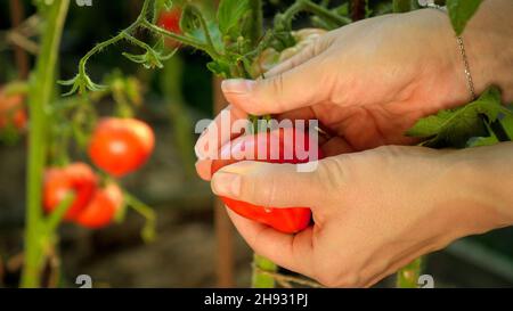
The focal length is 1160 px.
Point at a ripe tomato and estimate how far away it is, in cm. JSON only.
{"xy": [283, 156], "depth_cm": 72.7}
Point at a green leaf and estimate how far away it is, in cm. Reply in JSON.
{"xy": [461, 122], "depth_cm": 71.3}
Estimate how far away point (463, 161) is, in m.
0.719
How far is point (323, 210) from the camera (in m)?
0.731
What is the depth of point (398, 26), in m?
0.727
